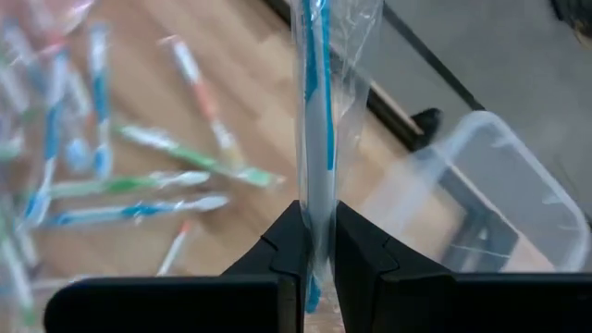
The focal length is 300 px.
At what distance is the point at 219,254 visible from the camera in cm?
34.2

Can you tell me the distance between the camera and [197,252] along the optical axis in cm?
33.6

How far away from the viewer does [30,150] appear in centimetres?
30.5

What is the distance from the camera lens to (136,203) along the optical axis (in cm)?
32.0

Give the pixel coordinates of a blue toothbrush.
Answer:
(314, 103)

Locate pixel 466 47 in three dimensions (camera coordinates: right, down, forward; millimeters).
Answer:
(1006, -681, 1745)

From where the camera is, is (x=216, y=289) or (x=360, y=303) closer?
(x=216, y=289)

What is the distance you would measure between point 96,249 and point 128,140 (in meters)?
0.119

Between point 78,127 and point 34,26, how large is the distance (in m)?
0.124

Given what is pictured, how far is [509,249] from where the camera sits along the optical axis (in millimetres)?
448

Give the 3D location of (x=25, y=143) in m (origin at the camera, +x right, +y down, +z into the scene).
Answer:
(-0.275, -0.021, 0.304)

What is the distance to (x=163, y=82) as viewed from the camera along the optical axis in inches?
14.15

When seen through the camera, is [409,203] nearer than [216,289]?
No

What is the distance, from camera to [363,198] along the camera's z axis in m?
0.405

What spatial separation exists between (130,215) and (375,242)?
12.31 inches

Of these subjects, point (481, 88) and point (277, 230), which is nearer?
point (277, 230)

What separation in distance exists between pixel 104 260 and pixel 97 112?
0.159 metres

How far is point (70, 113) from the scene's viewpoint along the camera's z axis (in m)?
0.321
